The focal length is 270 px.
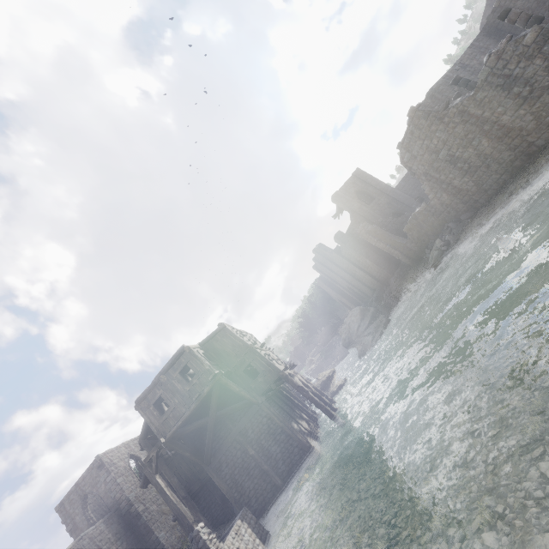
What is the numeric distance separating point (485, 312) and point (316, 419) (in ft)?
62.2

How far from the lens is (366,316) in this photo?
112 ft

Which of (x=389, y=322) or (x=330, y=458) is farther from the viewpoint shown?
(x=389, y=322)

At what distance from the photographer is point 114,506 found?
78.7 ft

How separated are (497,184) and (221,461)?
24.3m

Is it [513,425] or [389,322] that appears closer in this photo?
[513,425]

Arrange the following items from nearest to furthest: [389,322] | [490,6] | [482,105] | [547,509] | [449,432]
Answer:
[547,509]
[449,432]
[482,105]
[389,322]
[490,6]

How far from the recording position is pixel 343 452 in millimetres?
12617

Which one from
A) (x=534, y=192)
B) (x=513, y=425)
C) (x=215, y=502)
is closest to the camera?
(x=513, y=425)

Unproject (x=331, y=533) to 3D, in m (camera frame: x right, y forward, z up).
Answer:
(1.72, 8.30, -7.82)

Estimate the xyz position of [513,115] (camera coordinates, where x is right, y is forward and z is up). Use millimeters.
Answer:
(12116, 13922, 8070)

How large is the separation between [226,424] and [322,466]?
6616 millimetres

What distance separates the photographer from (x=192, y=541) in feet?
35.9

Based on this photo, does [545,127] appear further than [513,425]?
Yes

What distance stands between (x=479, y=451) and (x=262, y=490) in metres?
14.7

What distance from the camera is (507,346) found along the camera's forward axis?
745 centimetres

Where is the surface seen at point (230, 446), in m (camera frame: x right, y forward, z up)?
(-2.76, 17.14, -10.74)

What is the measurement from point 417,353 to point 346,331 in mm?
24542

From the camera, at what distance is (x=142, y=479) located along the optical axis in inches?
771

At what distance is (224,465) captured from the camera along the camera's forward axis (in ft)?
55.3

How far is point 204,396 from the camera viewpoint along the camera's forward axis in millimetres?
16266

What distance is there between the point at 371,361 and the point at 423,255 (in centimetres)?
1264

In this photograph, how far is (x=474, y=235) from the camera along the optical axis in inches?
691
